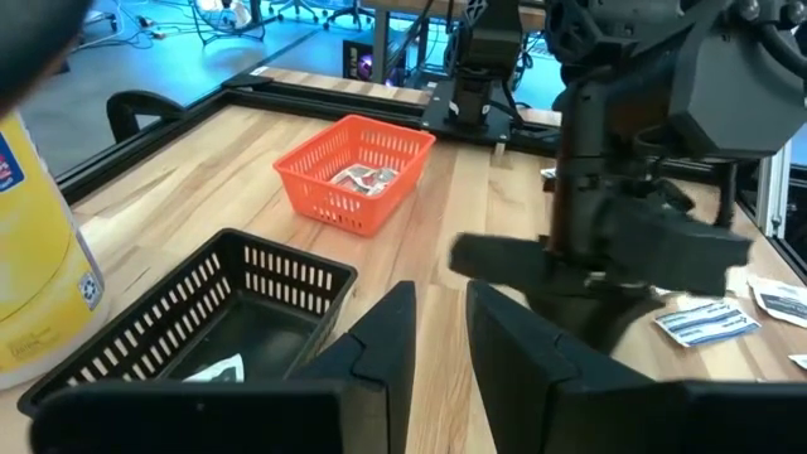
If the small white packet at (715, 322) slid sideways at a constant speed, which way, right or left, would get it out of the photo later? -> left
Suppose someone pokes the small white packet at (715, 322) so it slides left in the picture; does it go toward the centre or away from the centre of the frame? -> toward the centre
